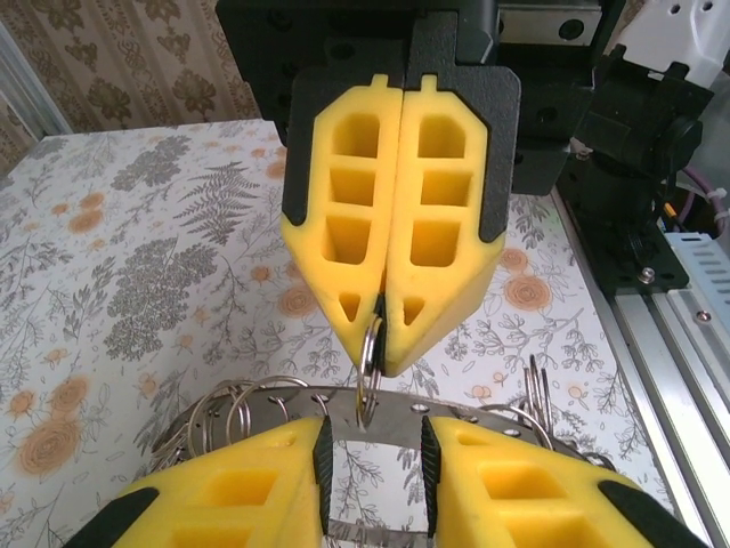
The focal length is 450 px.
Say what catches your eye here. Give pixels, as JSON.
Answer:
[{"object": "keyring", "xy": [361, 399]}]

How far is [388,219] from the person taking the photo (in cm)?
9.9

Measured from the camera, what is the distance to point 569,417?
0.310 m

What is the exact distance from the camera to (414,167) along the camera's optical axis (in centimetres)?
9.9

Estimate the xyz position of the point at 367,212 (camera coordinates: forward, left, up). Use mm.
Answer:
(99, 0, 14)

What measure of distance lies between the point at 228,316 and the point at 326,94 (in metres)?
0.330

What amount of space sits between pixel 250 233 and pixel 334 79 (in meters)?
0.390

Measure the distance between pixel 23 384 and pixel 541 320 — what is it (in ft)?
1.442

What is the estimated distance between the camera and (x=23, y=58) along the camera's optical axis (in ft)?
2.130

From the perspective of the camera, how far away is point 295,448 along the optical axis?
76mm

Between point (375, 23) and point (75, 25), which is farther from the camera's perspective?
point (75, 25)

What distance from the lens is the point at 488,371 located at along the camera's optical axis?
1.117ft

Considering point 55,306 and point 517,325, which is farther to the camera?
point 55,306

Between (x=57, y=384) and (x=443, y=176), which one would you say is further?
(x=57, y=384)

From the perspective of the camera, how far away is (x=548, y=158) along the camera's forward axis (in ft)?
0.468

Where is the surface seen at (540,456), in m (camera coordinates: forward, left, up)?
(0.072, -0.028, -0.030)

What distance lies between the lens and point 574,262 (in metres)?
0.405

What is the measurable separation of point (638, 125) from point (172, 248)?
0.443 meters
